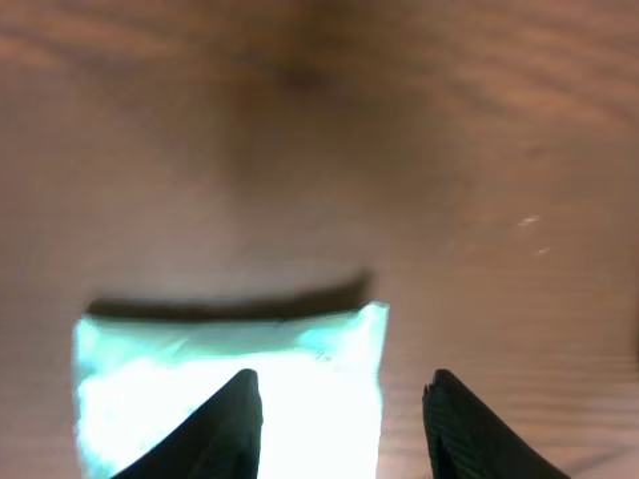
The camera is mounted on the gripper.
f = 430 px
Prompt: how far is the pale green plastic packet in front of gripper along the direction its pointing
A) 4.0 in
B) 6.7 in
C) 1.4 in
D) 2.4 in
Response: D

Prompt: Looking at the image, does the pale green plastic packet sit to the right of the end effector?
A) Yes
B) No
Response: B

